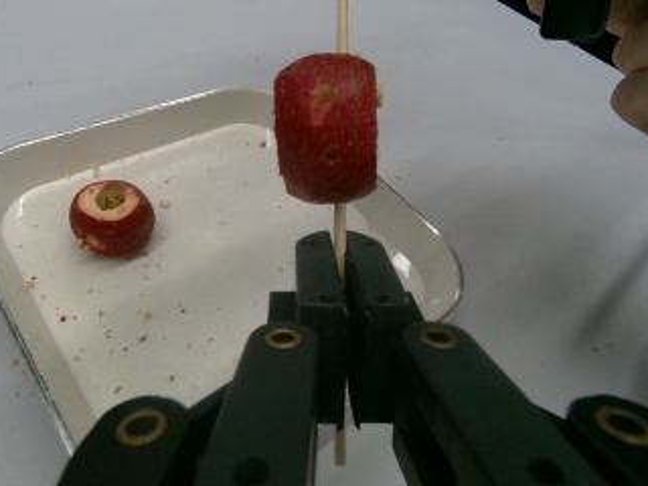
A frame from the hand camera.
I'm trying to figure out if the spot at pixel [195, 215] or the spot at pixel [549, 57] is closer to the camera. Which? spot at pixel [195, 215]
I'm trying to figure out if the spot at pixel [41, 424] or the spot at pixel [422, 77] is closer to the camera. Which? spot at pixel [41, 424]
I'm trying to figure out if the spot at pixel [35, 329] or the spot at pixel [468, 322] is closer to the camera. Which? spot at pixel [35, 329]
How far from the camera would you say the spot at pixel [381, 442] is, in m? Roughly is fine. 0.14
